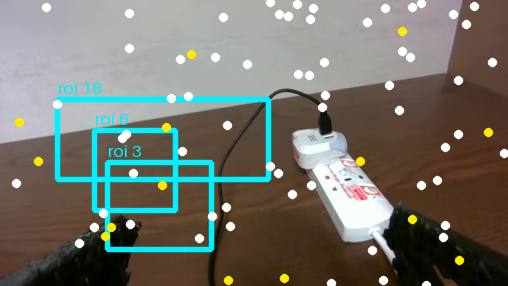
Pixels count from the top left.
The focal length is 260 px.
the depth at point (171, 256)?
about 28.6 cm
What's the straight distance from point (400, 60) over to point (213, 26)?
about 44.9 cm
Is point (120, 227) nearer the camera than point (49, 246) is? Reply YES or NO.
YES
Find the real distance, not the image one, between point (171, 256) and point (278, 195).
about 15.1 cm
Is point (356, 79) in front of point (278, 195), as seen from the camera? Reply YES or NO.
NO
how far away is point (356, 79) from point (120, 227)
about 64.6 cm
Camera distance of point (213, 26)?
about 53.2 cm
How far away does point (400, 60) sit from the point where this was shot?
about 61.9 cm
